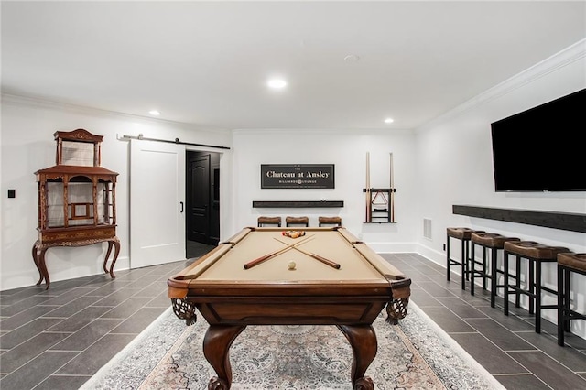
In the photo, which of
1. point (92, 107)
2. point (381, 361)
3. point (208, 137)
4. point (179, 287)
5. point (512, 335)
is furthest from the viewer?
point (208, 137)

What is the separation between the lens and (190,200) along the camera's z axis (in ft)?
24.8

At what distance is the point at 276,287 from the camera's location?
4.84 ft

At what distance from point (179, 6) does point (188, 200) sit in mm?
6143

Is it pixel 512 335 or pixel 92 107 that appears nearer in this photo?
pixel 512 335

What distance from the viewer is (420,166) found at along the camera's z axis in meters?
5.60

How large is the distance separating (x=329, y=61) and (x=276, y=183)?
3313 mm

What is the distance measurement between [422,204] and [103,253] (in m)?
5.71

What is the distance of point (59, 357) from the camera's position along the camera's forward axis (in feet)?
7.08

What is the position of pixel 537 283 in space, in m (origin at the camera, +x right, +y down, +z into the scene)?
(2.14, 0.78, 2.48)

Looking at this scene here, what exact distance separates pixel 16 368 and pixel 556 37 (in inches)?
193

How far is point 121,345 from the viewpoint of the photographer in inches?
91.6

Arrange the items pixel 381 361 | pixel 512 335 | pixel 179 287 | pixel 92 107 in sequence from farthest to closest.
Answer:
pixel 92 107 → pixel 512 335 → pixel 381 361 → pixel 179 287

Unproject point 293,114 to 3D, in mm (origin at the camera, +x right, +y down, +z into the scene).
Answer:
(8, -1341, 4727)

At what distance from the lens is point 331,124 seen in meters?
5.44

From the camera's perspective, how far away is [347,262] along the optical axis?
2033mm

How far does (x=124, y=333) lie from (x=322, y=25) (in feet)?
10.1

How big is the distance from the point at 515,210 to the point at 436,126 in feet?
7.81

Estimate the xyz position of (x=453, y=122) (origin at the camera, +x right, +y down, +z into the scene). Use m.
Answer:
(2.53, -1.14, 4.44)

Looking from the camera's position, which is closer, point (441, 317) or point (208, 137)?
point (441, 317)

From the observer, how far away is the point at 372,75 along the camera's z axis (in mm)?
3098

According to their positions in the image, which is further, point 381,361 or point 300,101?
point 300,101

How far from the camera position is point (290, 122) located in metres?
5.24
